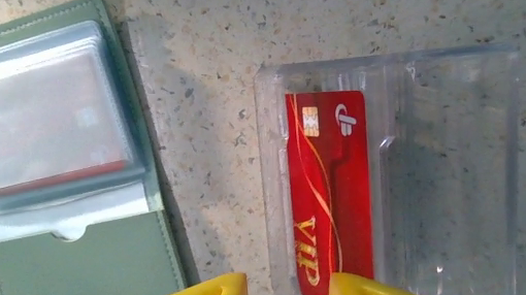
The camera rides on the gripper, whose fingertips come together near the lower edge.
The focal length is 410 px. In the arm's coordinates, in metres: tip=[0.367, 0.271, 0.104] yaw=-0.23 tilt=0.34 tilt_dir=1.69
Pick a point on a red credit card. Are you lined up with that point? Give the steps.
Red credit card: at (327, 144)
Spot straight below the gripper: (304, 219)
Gap right in the picture ≈ 0.008 m
Gap up in the picture ≈ 0.028 m
Picture right, in the arm's axes = (cos(yaw), sin(yaw)) = (cos(-0.23), sin(-0.23)) = (0.974, -0.228)
Picture up, in the arm's axes = (-sin(yaw), cos(yaw)) = (0.228, 0.974)
Move = gap right * picture right + gap up * picture up = 0.008 * (0.974, -0.228) + 0.028 * (0.228, 0.974) = (0.014, 0.025) m
New position = tip + move = (0.367, 0.271) + (0.014, 0.025) = (0.381, 0.296) m
Length of the move = sqrt(0.014^2 + 0.025^2) = 0.029 m
Lined up (within 0.02 m)? 0.029 >= 0.02, so no
